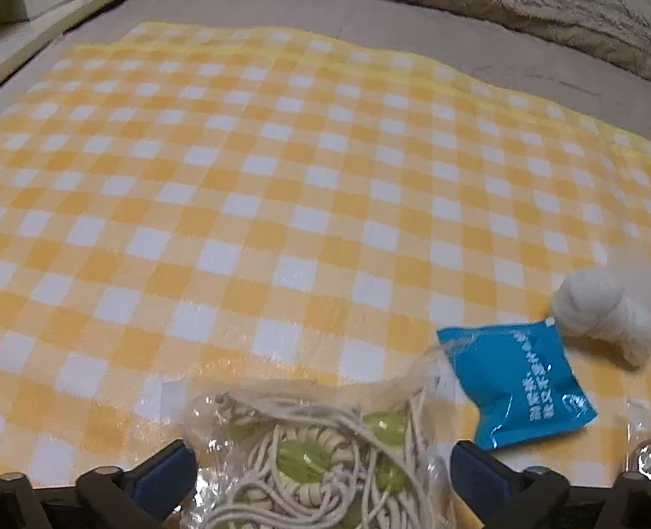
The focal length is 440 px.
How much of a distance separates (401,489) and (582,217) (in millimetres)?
245

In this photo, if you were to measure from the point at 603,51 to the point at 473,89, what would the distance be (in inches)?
15.49

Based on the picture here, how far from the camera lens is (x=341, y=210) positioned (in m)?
0.243

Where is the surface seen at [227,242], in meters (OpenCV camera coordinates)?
(-0.049, -0.012, 0.216)

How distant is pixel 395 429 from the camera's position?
5.02 inches

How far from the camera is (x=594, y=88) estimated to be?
44.4cm

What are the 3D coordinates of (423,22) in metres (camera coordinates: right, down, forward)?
(0.122, -0.316, 0.494)

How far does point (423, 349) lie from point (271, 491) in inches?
4.05

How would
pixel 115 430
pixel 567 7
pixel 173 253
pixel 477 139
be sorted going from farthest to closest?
pixel 567 7 → pixel 477 139 → pixel 173 253 → pixel 115 430

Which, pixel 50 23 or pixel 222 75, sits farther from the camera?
pixel 50 23

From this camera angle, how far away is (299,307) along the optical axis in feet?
0.646

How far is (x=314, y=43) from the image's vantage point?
0.380 meters

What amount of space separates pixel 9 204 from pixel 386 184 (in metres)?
0.232

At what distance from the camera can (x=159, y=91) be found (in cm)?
30.6

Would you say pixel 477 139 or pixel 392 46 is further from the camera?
pixel 392 46

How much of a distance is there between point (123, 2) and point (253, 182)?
1.529ft

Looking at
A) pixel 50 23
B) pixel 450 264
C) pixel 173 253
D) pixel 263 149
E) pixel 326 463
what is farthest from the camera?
pixel 50 23

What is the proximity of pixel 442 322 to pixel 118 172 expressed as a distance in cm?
20.2

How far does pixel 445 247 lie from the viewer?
23.8 centimetres

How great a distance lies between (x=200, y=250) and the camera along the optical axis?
210 mm

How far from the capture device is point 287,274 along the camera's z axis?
20.9 centimetres

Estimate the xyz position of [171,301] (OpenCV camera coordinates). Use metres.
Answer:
(-0.069, 0.015, 0.189)
